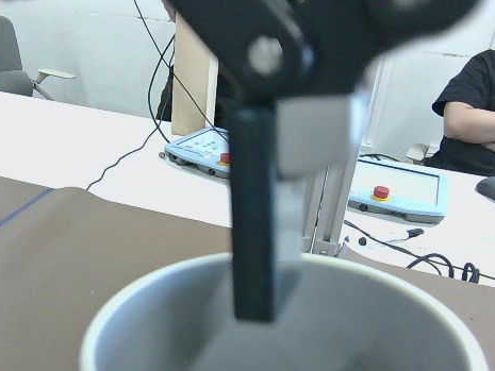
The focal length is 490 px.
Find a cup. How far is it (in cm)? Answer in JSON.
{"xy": [365, 368], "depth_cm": 13.5}
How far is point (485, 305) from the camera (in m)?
0.564
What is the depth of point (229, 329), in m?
0.143
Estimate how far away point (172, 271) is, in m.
0.134
